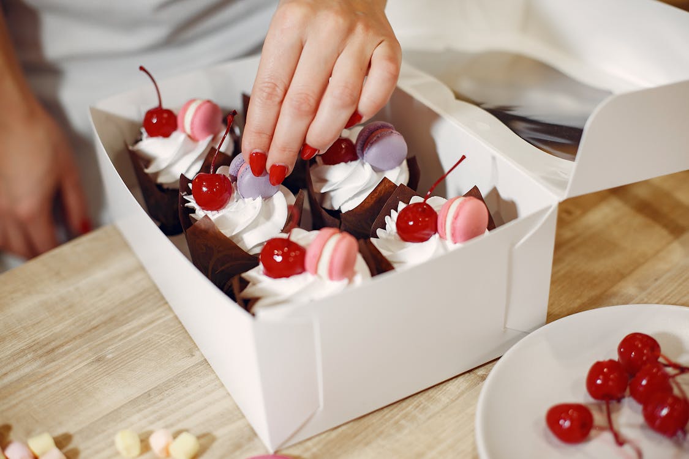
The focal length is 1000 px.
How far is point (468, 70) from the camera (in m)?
0.65
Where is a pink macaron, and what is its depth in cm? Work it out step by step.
Position in the image: (332, 254)
Endpoints: (308, 272), (356, 238)
Apparent size = √((356 - 308)² + (272 - 238)²) = 59 px
Actual size ≈ 2.7 cm
Depth = focal length × actual size / apparent size = 1000 × 2.7 / 59 = 45.8 cm
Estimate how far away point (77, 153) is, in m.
0.72
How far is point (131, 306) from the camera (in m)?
0.57
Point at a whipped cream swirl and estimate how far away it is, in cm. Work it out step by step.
Position in the image: (297, 281)
Endpoints: (240, 294), (368, 267)
Apparent size = √((368 - 240)² + (294 - 267)²) = 131 px
Actual size ≈ 6.4 cm
Depth = focal length × actual size / apparent size = 1000 × 6.4 / 131 = 48.9 cm
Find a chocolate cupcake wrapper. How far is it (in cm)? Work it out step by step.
Position in the image: (219, 244)
Endpoints: (187, 242), (297, 225)
Apparent size = √((297 - 187)² + (242 - 225)²) = 111 px
Actual size ≈ 5.9 cm
Depth = focal length × actual size / apparent size = 1000 × 5.9 / 111 = 53.2 cm
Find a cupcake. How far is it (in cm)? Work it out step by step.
Position in the image: (232, 218)
Endpoints: (193, 264), (268, 178)
Apparent size = √((268 - 193)² + (264 - 178)²) = 114 px
Actual size ≈ 6.2 cm
Depth = focal length × actual size / apparent size = 1000 × 6.2 / 114 = 54.4 cm
